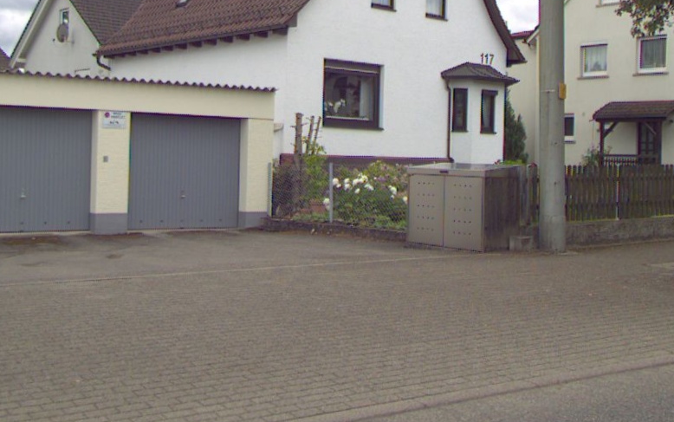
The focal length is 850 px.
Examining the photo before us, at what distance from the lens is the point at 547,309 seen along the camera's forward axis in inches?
319

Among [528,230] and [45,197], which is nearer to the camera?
[528,230]

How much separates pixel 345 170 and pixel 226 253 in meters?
8.30

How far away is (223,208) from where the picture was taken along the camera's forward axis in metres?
16.7

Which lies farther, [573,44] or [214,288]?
[573,44]

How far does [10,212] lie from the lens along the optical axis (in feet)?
46.7

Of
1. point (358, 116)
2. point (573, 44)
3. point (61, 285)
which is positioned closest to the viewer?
point (61, 285)

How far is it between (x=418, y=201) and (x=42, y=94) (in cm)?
660

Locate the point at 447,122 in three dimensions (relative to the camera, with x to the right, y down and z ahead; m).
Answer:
(3.06, -2.42, 24.43)

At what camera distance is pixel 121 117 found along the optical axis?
15.0 meters

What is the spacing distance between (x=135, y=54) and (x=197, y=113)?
9.75 metres

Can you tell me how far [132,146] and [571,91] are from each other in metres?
23.7

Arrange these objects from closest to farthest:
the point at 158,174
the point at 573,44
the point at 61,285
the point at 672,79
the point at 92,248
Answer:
the point at 61,285, the point at 92,248, the point at 158,174, the point at 672,79, the point at 573,44

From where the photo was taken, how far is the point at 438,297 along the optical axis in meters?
8.36

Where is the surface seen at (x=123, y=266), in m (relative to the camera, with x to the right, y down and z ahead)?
(-2.37, 0.59, 9.31)

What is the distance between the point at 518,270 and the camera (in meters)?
10.3

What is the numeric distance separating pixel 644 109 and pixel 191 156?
20746 mm

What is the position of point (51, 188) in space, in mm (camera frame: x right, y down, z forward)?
(-5040, -372, 14639)

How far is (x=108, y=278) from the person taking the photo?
333 inches

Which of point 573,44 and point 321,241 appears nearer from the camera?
point 321,241

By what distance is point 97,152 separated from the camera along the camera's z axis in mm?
14861

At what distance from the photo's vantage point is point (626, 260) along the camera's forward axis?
1136 cm

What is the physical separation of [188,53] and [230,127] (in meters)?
7.11
